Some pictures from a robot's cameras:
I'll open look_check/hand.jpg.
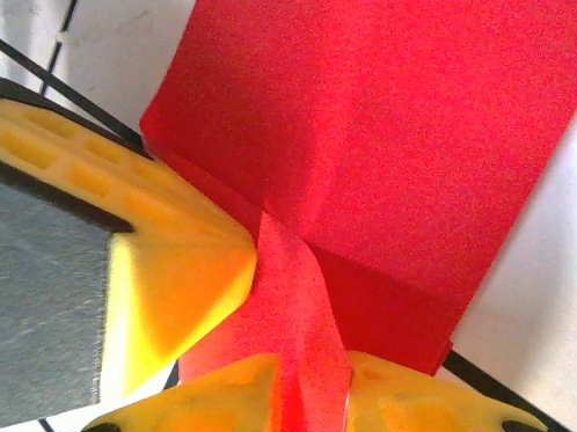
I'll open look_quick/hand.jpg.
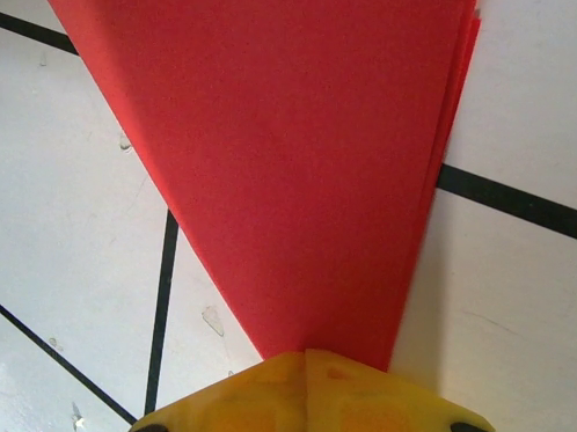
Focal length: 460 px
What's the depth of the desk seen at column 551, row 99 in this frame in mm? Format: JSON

{"estimate_mm": 61}

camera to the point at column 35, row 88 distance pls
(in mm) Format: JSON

{"estimate_mm": 124}

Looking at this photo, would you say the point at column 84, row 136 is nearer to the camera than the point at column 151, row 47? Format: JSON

{"estimate": false}

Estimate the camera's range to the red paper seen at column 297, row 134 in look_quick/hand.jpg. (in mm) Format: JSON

{"estimate_mm": 77}

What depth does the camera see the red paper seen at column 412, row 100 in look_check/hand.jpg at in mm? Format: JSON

{"estimate_mm": 92}

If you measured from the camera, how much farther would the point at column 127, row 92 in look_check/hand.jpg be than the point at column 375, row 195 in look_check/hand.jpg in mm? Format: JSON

{"estimate_mm": 41}

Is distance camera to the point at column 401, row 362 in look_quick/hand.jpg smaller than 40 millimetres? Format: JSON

{"estimate": false}

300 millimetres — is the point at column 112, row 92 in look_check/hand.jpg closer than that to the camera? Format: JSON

{"estimate": true}

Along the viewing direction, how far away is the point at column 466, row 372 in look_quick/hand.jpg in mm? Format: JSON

{"estimate_mm": 77}

